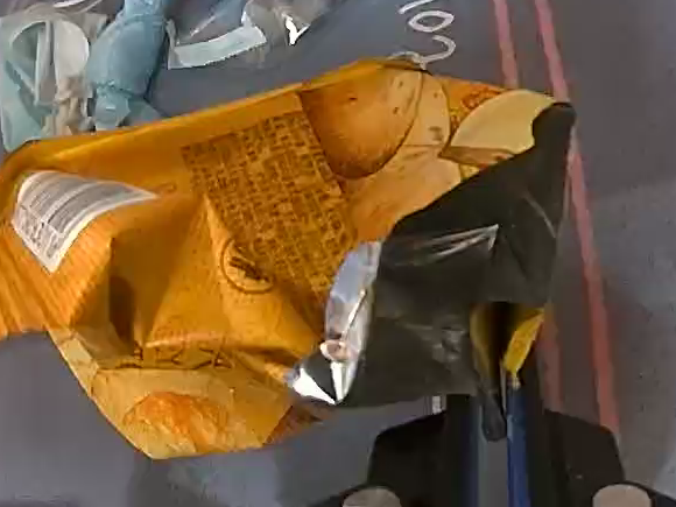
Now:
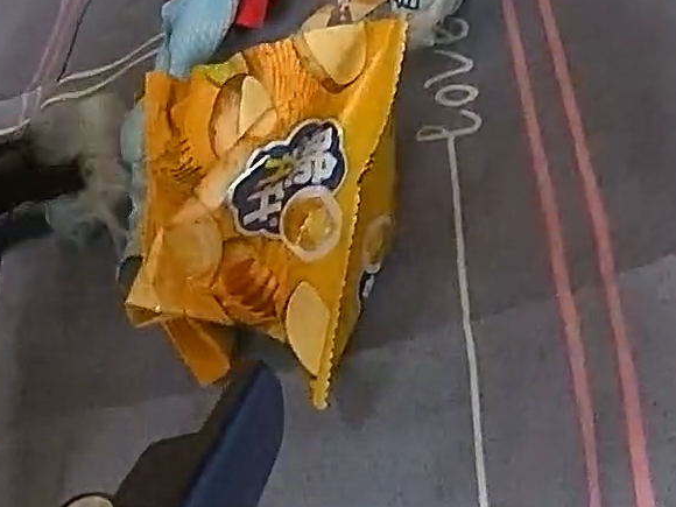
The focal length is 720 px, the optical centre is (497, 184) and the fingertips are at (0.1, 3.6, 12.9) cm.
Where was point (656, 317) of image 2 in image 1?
[626, 248]
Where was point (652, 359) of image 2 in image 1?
[620, 292]
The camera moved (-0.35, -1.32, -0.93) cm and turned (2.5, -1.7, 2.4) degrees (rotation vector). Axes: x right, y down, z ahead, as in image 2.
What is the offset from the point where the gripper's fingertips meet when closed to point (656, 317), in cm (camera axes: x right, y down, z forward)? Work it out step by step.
Match in image 1: (626, 248)
Lens distortion: too large to triangulate
Estimated depth: about 19.3 cm
Right of the camera: about 4.4 cm
Down from the camera: about 3.7 cm
From the fingertips = (right, down, depth) - fingertips = (4.4, 3.7, 19.3) - (0.1, 3.6, 12.9) = (4.3, 0.1, 6.4) cm
Between the fingers? no
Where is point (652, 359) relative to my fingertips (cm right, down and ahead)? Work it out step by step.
Match in image 1: (620, 292)
Lens distortion: too large to triangulate
Estimated depth: about 18.7 cm
Right of the camera: about 4.2 cm
Down from the camera: about 4.7 cm
From the fingertips = (right, down, depth) - fingertips = (4.2, 4.7, 18.7) - (0.1, 3.6, 12.9) = (4.1, 1.1, 5.8) cm
Between the fingers? no
